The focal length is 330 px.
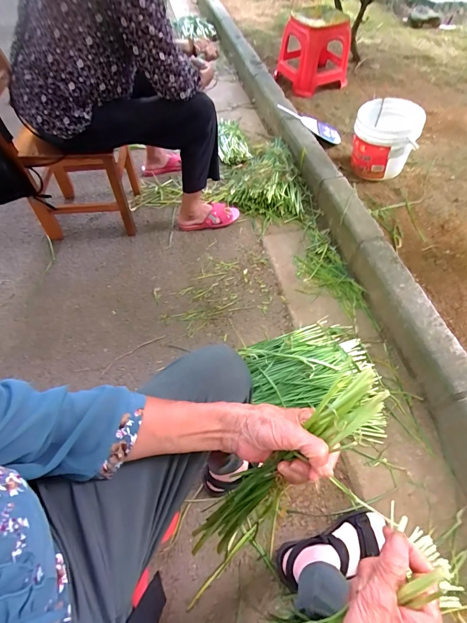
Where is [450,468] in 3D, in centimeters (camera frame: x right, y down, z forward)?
(50.5, 36.4, 76.3)

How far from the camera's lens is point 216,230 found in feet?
3.951

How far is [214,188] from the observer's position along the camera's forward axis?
1.352 m

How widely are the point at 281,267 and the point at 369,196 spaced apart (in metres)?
0.461

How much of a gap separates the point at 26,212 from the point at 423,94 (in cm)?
194.1

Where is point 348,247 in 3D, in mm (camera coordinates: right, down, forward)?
(385, -213, 1097)

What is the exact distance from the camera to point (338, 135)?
4.766ft

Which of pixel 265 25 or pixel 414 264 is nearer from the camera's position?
pixel 414 264

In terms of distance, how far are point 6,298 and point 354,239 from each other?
1092 mm

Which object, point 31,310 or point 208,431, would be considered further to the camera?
point 31,310

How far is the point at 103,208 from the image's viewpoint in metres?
1.057

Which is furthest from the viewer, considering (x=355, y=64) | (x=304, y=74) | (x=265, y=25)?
(x=265, y=25)

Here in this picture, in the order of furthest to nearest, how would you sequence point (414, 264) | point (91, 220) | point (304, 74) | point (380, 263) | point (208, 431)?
point (304, 74) > point (91, 220) > point (414, 264) > point (380, 263) > point (208, 431)

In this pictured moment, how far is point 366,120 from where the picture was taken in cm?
122.9

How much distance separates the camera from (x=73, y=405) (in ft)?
1.098

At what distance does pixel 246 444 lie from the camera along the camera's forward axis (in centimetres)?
33.6

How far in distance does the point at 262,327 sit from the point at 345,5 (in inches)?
68.45

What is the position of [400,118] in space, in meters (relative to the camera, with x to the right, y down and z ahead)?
(0.616, -0.711, 1.207)

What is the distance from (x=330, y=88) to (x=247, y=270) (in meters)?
1.243

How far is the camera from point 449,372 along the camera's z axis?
2.487ft

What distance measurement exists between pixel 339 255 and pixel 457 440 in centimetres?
65.9

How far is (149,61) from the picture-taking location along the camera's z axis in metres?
0.756

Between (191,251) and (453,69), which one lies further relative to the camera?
(453,69)
